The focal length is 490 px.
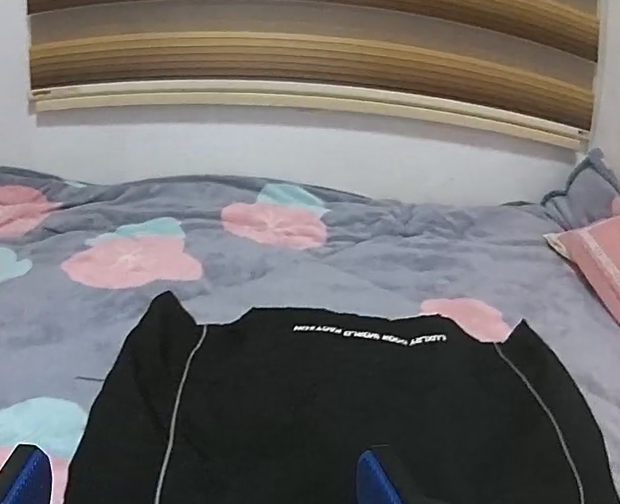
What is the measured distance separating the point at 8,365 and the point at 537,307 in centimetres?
84.9

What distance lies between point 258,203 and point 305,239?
6.50 inches

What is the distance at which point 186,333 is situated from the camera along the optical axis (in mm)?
538

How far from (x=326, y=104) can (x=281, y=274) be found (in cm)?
44.3

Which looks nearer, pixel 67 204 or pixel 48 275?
pixel 48 275

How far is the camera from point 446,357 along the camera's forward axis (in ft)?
1.713

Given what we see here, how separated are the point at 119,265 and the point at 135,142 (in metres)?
0.422

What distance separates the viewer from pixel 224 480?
0.361 meters

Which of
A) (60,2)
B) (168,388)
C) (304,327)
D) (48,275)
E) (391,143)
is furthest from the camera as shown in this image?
(391,143)

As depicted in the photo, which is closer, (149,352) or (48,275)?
(149,352)

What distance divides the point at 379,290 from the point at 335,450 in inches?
17.86

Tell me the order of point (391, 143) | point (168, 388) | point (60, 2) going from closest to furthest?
point (168, 388)
point (60, 2)
point (391, 143)

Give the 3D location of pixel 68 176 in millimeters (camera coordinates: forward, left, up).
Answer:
(1108, 582, 201)

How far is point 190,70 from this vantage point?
1.014m

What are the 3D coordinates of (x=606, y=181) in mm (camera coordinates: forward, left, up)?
(1052, -736, 192)

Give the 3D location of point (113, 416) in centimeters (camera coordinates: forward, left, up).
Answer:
(39.3, 17.1, -14.4)

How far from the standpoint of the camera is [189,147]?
111.5cm

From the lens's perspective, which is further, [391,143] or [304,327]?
[391,143]

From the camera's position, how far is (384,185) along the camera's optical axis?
1.196 meters

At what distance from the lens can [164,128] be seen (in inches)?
42.82

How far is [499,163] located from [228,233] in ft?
2.340

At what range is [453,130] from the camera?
114.5cm

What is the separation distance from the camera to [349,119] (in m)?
1.121
